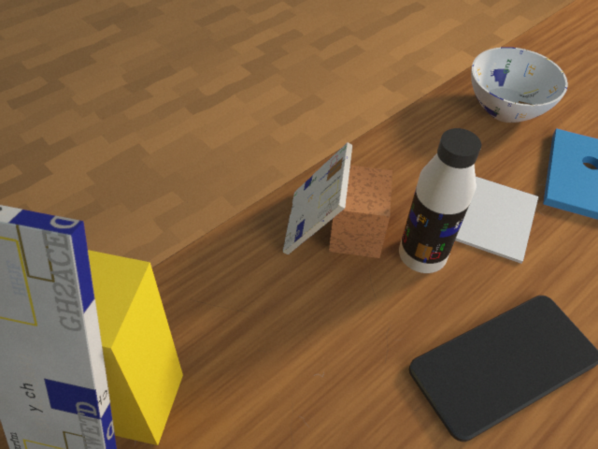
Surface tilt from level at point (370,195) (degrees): 0 deg
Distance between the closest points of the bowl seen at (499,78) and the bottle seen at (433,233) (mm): 167 millimetres
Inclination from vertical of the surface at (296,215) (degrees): 31 deg
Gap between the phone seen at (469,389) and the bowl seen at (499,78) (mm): 208 millimetres
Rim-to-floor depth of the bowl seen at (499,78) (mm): 40 millimetres
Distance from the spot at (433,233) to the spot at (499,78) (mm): 295 millimetres
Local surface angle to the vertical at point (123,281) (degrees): 90 deg
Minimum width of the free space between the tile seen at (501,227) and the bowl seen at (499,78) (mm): 82 millimetres
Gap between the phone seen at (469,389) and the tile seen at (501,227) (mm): 38 millimetres
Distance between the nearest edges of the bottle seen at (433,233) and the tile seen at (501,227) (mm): 5 millimetres
